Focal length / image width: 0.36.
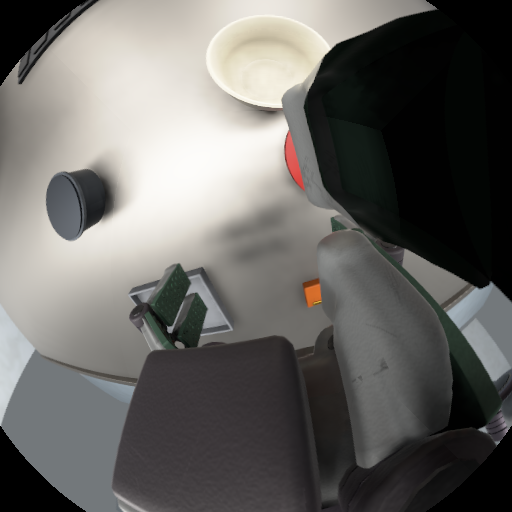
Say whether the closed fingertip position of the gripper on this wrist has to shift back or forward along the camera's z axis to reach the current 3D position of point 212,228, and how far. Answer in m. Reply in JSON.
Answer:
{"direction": "forward", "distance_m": 0.062}

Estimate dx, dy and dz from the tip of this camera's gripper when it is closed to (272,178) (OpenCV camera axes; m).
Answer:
(0.013, -0.088, 0.039)

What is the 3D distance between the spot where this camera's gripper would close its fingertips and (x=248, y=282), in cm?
10.4

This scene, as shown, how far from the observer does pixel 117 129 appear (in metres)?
0.130

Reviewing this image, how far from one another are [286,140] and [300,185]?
4.7cm

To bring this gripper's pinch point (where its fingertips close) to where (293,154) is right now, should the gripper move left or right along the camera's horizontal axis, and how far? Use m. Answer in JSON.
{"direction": "right", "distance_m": 0.032}

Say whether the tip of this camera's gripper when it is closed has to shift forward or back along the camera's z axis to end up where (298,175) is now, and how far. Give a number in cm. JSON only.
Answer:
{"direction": "forward", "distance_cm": 3.0}

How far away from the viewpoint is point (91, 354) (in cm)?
36.9

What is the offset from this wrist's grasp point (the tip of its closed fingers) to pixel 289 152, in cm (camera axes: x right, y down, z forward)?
(2.8, -10.8, 1.9)

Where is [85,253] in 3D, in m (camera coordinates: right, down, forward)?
(-0.265, -0.004, 0.201)

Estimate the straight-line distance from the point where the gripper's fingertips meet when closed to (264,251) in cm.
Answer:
8.1

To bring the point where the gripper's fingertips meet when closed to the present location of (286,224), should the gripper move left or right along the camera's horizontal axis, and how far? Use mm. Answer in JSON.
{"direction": "right", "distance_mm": 30}

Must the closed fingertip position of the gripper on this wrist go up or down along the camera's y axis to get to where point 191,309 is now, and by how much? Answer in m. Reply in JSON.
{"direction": "down", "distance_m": 0.030}

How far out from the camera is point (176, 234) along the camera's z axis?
7.82 inches

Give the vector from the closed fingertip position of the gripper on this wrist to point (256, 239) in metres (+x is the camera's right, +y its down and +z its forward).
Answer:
(-0.003, -0.029, 0.071)

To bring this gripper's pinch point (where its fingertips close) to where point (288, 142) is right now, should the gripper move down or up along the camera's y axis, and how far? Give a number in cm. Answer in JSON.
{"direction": "up", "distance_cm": 11.7}

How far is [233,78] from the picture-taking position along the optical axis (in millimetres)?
111

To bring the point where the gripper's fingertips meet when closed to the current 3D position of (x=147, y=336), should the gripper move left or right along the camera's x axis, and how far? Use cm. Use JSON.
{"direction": "left", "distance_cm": 5.9}
